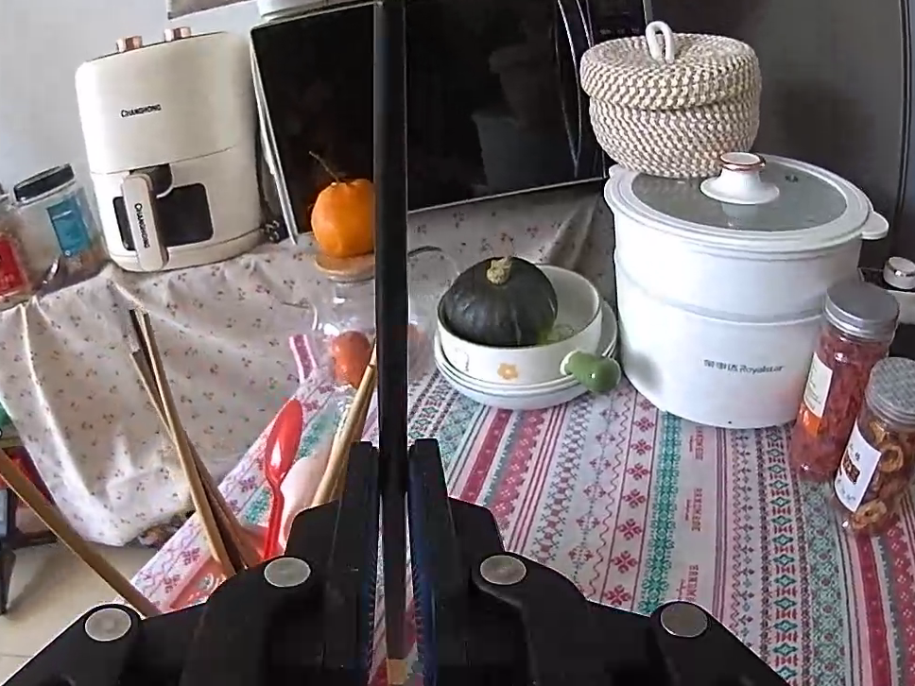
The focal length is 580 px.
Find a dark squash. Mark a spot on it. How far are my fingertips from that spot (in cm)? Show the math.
Where the fingertips would meet: at (401, 469), depth ≈ 12.9 cm
Dark squash: at (499, 303), depth ≈ 48.4 cm
Ahead = object depth - fingertip depth = 48.4 - 12.9 = 35.5 cm
Right of the fingertips ≈ 8.5 cm
Down from the fingertips ≈ -4.1 cm
Total distance = sqrt(ahead^2 + right^2 + down^2) = sqrt(35.5^2 + 8.5^2 + (-4.1)^2) = 36.7 cm
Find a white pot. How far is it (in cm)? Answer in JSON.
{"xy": [725, 265], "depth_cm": 34.6}
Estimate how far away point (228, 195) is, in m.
0.690
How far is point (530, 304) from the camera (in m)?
0.483
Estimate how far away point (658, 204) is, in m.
0.411
